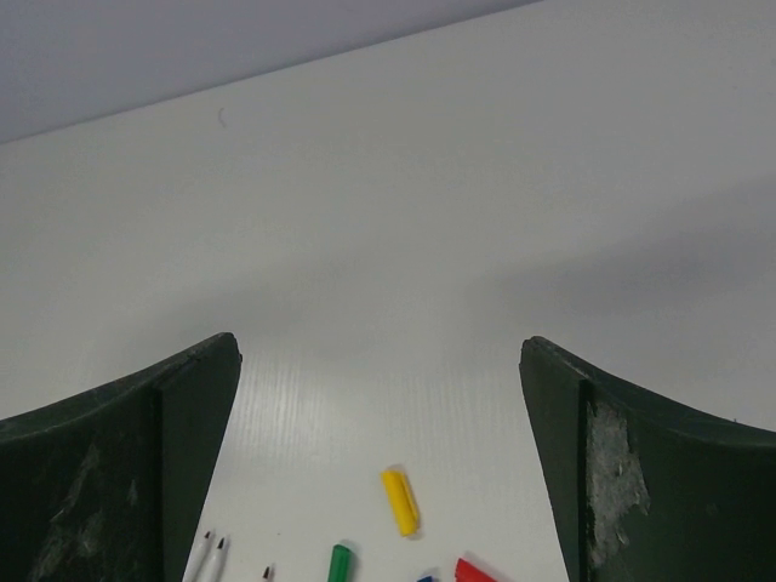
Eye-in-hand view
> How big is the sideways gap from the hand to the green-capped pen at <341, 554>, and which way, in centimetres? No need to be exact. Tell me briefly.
Roughly 3 cm left for the green-capped pen at <341, 554>.
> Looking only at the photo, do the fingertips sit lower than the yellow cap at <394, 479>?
No.
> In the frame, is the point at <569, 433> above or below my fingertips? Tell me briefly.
In the frame, the point at <569, 433> is below the fingertips.
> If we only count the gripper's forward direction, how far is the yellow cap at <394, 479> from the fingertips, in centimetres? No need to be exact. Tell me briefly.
Approximately 2 cm.
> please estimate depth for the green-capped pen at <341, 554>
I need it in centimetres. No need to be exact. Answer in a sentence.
That's 31 cm.
